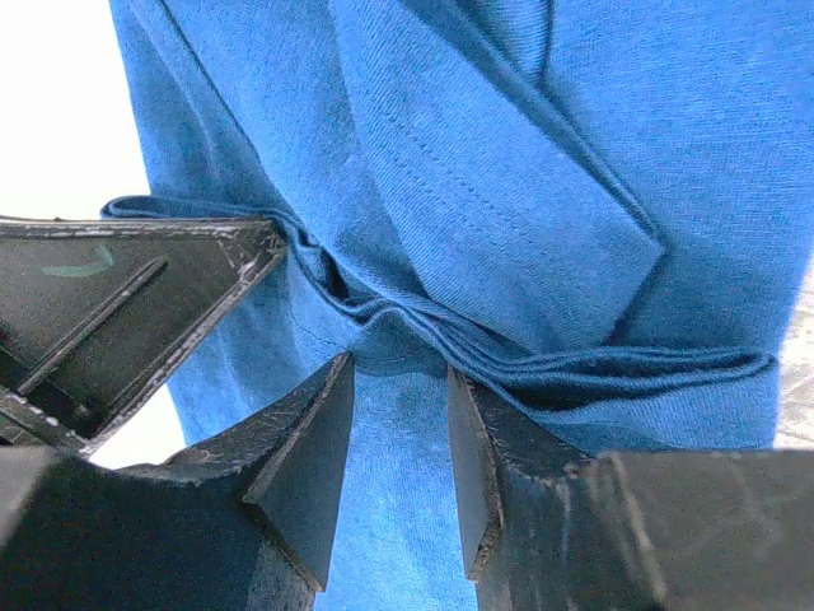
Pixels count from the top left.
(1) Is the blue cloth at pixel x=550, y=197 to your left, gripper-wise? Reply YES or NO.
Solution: NO
